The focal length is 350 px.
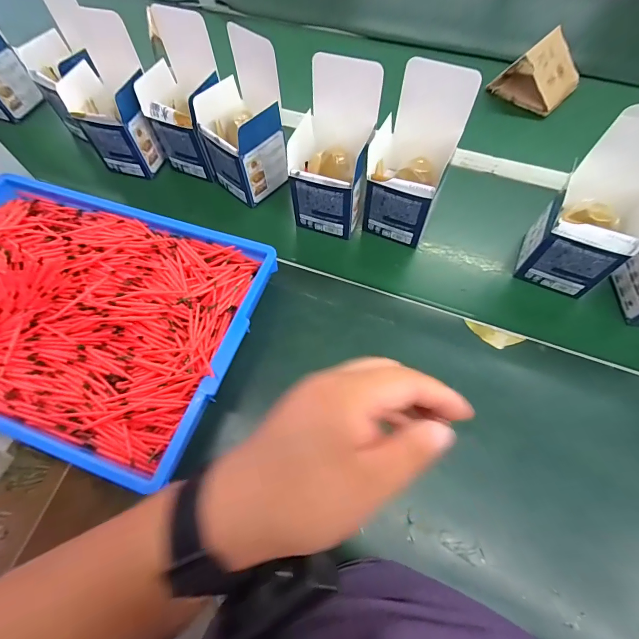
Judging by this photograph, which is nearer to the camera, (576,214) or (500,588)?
(500,588)

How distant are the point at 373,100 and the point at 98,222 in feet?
1.238

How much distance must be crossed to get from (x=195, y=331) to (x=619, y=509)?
47.5 cm

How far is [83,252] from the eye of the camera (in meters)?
0.441

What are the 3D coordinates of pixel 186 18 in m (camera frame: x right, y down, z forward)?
(-0.163, -0.367, 0.429)

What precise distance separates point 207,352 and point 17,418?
0.195 metres

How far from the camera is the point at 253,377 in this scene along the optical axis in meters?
0.401

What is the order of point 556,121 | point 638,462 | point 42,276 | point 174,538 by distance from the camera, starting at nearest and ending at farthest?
point 174,538 → point 638,462 → point 42,276 → point 556,121

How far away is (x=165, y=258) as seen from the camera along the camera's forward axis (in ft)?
1.441

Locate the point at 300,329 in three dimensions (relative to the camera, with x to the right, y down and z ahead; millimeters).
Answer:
(-23, 13, 425)

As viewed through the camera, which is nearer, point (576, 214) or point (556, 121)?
point (576, 214)

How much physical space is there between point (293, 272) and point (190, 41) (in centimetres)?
32.0

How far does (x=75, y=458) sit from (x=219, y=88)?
479mm

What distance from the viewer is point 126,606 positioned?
18.3 centimetres

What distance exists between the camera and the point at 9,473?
0.680 m

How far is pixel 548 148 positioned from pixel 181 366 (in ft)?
2.859

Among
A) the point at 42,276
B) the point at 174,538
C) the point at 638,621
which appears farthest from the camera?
the point at 42,276

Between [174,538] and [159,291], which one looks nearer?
[174,538]

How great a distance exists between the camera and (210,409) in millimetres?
381

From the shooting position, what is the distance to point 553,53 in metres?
0.545

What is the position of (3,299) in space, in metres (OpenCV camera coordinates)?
(-0.378, -0.024, 0.420)

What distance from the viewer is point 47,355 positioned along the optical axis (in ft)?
1.283

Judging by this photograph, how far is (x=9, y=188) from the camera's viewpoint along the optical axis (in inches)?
19.39
